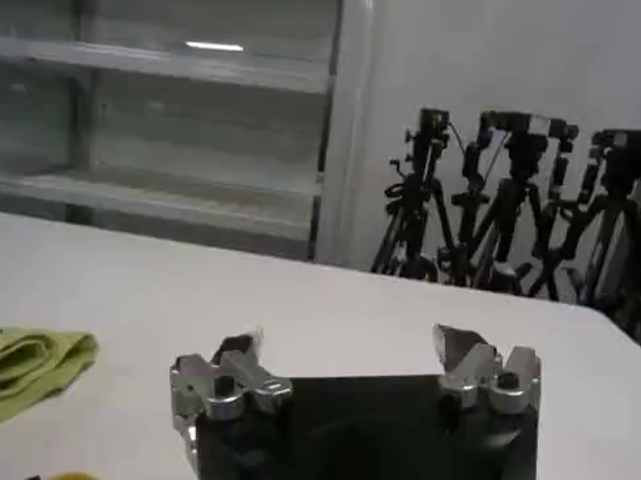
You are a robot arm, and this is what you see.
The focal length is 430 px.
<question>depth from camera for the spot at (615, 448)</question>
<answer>About 12.9 inches</answer>
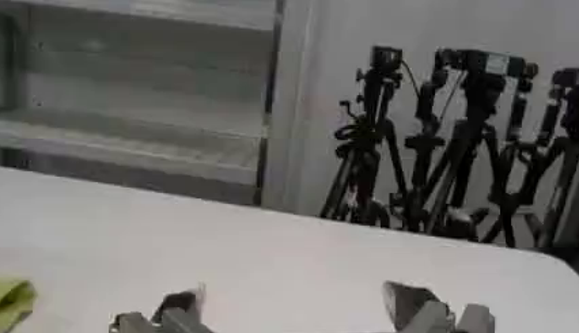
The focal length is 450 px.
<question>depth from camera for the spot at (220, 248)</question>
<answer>About 20.1 inches</answer>
